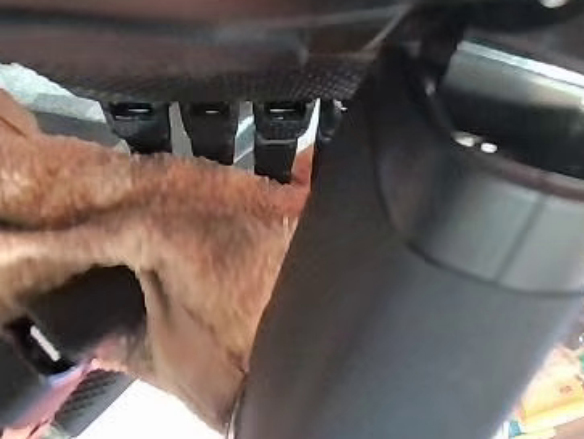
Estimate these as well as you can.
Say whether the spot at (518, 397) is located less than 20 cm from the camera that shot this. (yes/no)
Yes
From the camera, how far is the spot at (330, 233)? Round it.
Roughly 7 cm from the viewpoint.
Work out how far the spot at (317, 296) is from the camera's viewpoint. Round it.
Its depth is about 7 cm.
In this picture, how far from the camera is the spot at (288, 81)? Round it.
The depth is 8 cm.
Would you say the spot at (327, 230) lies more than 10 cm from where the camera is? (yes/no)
No
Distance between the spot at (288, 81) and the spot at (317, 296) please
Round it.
Estimated: 4 cm.
